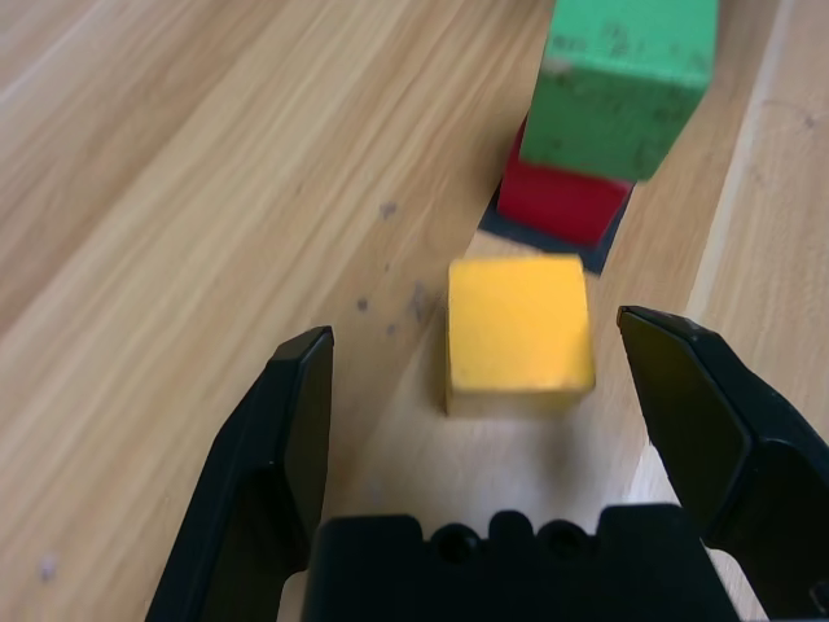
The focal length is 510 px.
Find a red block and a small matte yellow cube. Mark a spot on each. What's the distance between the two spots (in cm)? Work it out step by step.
Red block: at (571, 206), depth ≈ 16.7 cm
Small matte yellow cube: at (520, 350), depth ≈ 13.1 cm
Offset in the image plane ≈ 5.1 cm
Depth offset = 16.7 - 13.1 = 3.6 cm
Total distance = √(offset in the image plane² + depth offset²) = √(5.1² + 3.6²) = 6.2 cm
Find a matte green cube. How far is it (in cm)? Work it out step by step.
Pixel: (626, 71)
Opposite edges: (541, 66), (701, 96)
Size in the image = √((701 - 541)² + (96 - 66)²) = 163 px
True size ≈ 3.7 cm
Distance = focal length × true size / size in the image = 510 × 3.7 / 163 = 11.6 cm
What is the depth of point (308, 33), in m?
0.23
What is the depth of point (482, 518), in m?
0.15
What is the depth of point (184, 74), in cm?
22.0
